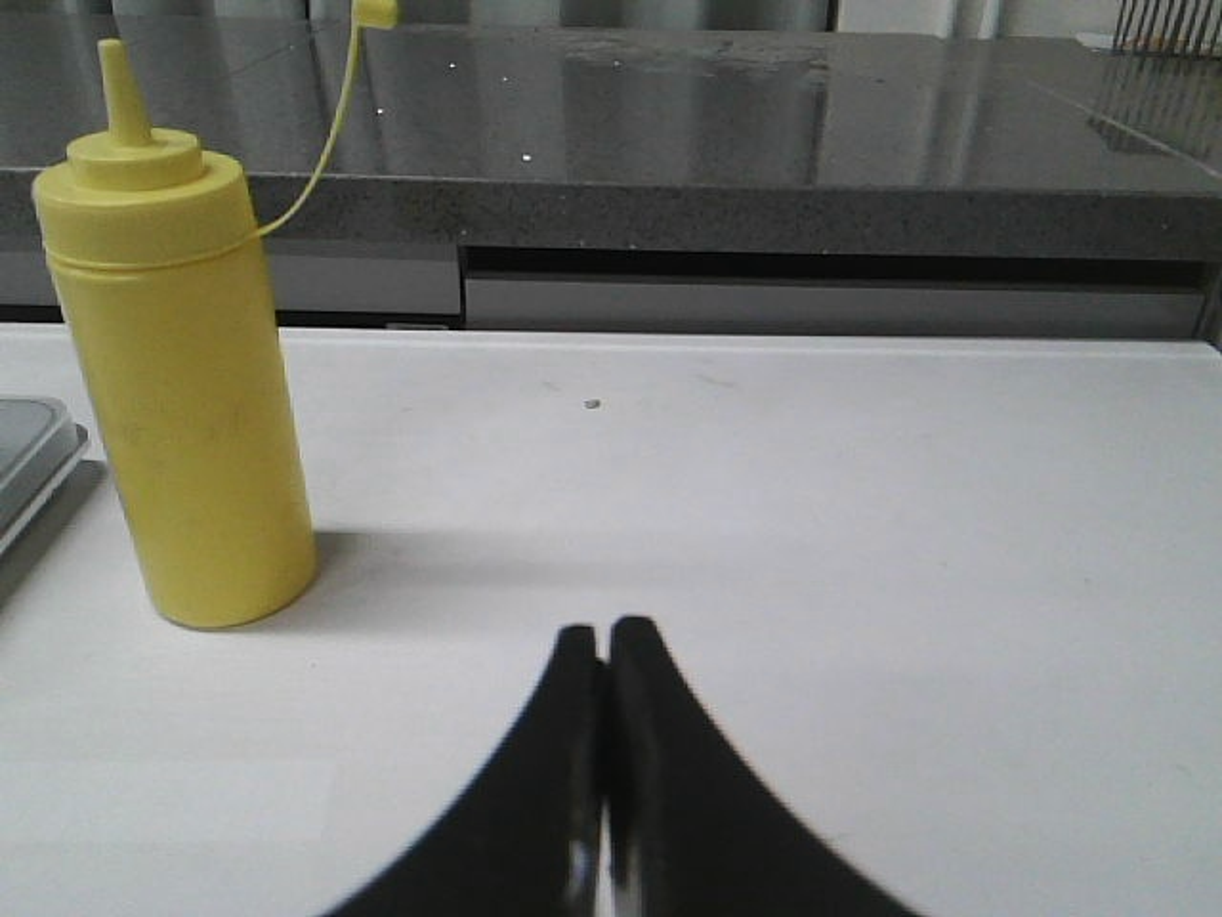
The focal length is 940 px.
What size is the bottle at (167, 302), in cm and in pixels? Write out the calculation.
True span: about 19.5 cm
Edges: (101, 43), (249, 619)
Span in pixels = sqrt((249 - 101)^2 + (619 - 43)^2) = 595 px
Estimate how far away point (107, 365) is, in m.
0.29
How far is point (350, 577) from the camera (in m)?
0.38
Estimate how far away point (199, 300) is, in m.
0.29
